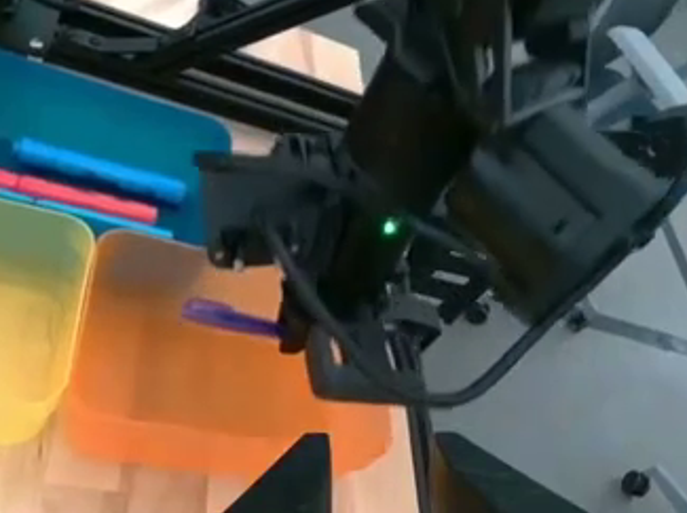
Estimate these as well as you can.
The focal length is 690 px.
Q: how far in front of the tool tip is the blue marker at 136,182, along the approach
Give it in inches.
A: 16.1 in
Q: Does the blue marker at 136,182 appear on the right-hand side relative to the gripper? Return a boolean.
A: false
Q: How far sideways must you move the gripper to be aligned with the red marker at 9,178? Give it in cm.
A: left 22.2 cm
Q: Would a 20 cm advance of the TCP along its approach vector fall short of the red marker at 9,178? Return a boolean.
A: true
